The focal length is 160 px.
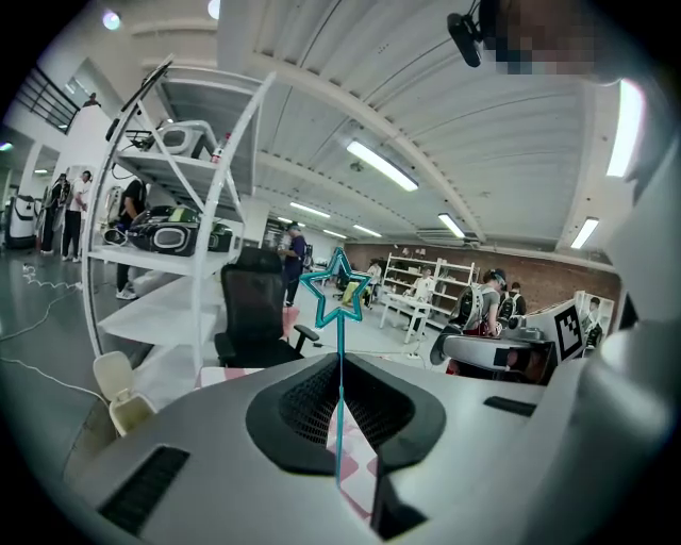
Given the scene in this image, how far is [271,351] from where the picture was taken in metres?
1.042

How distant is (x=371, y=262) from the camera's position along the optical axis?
5.248m

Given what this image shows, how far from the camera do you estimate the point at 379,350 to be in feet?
7.688

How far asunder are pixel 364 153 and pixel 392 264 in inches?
154.33

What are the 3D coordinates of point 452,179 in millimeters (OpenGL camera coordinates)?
(1840, 1536, -2079)

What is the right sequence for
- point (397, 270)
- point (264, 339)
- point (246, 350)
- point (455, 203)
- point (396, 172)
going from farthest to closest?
point (397, 270) > point (455, 203) > point (396, 172) > point (264, 339) > point (246, 350)

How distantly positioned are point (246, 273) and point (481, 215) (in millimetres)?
4255

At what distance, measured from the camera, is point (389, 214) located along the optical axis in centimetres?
425.2

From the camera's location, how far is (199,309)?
53.6 cm

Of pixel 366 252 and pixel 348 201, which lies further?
pixel 366 252

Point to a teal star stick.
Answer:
(338, 290)

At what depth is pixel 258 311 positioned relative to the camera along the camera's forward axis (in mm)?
1103

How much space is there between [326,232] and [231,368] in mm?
5272

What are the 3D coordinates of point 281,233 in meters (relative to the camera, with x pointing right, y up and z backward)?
(-2.051, 1.400, -5.375)

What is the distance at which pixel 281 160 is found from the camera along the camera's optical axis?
9.096 feet

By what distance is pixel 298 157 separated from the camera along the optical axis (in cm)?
264.7

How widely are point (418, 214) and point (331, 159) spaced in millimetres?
2638

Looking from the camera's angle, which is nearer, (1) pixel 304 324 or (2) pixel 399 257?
(1) pixel 304 324
